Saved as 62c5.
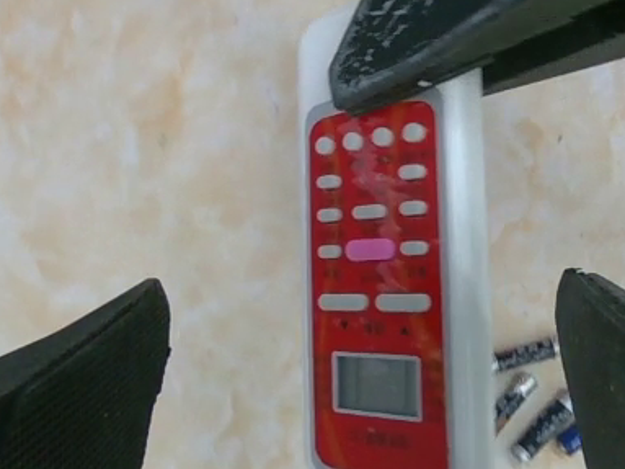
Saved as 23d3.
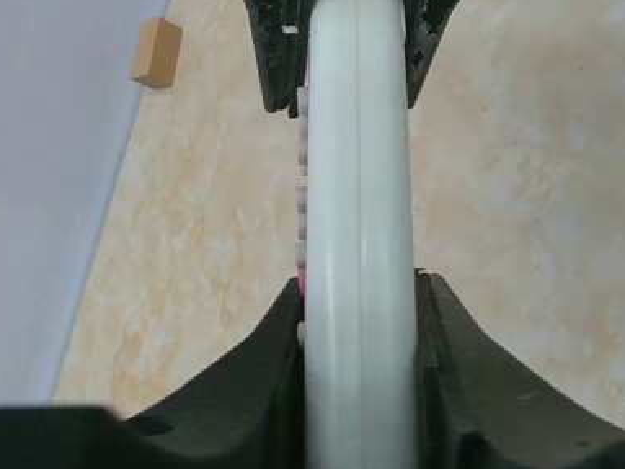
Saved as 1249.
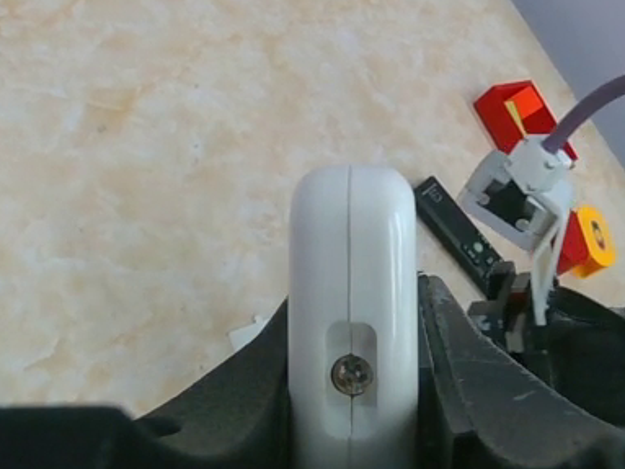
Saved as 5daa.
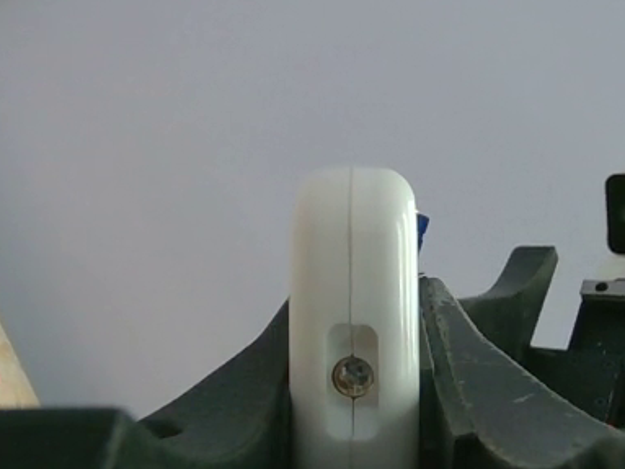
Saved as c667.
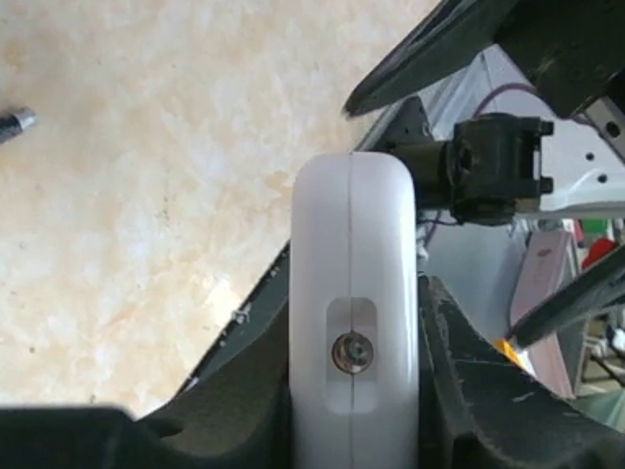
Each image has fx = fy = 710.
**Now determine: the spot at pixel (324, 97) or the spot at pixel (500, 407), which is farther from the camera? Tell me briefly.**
I'd go with the spot at pixel (324, 97).

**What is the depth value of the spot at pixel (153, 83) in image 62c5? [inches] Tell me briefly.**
Estimated at 16.4 inches.

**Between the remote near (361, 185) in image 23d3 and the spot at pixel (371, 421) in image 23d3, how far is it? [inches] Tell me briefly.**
roughly 1.4 inches

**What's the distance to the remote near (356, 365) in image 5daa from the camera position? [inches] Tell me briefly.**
Close to 3.6 inches.

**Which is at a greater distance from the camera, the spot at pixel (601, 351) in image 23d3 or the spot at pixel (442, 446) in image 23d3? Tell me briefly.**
Probably the spot at pixel (601, 351) in image 23d3.

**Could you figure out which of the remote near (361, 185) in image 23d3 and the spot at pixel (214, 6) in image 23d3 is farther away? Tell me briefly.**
The spot at pixel (214, 6) in image 23d3 is deeper.

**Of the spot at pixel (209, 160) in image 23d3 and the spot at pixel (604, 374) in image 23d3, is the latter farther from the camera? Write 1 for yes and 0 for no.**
0

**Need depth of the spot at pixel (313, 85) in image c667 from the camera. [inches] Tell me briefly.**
That's 21.8 inches.

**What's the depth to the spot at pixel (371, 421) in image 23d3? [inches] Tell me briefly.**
3.7 inches or so.

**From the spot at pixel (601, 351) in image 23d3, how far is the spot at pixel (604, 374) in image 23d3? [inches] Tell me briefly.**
Around 0.4 inches, point to point.

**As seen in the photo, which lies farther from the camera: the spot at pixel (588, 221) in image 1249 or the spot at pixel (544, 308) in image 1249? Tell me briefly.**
The spot at pixel (588, 221) in image 1249, it's more distant.

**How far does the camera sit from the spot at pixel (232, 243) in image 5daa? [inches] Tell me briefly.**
Somewhere near 33.2 inches.

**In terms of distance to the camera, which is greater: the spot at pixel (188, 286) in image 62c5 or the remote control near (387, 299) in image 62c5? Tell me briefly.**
The spot at pixel (188, 286) in image 62c5, it's more distant.

